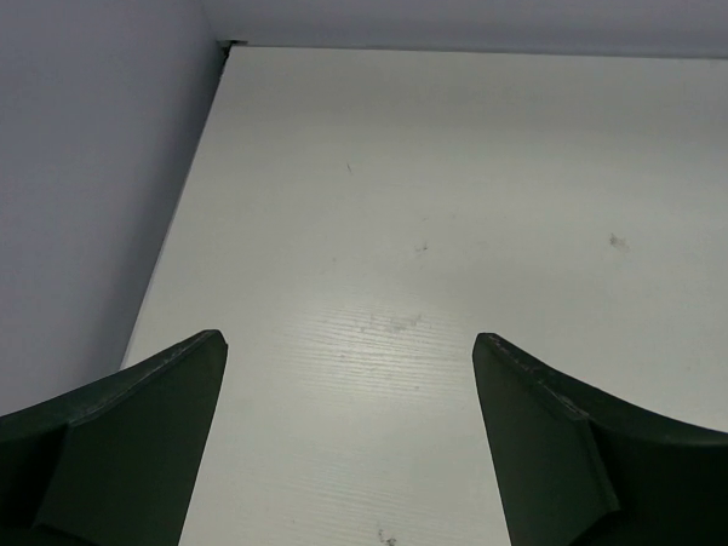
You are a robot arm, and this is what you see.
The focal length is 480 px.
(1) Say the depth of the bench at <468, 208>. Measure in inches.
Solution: 20.0
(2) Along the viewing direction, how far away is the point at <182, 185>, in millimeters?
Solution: 610
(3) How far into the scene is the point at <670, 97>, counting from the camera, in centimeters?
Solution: 54.1
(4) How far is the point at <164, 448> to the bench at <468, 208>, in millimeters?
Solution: 445
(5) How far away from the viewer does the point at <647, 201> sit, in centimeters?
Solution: 48.8
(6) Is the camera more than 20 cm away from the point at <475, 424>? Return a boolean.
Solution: True
